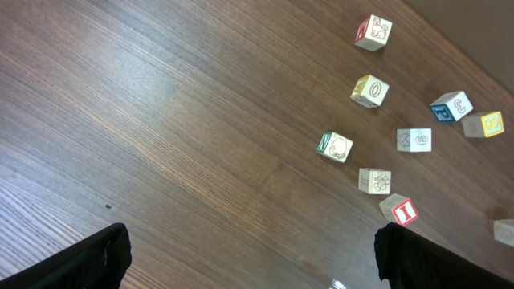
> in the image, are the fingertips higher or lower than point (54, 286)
The fingertips are higher in the image.
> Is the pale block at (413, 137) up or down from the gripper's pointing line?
Move the gripper down.
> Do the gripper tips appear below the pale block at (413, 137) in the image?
Yes.
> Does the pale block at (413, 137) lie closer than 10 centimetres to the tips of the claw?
No
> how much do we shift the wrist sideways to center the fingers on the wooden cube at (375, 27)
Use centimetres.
Probably 14.9 centimetres right.
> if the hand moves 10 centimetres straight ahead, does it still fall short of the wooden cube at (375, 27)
Yes
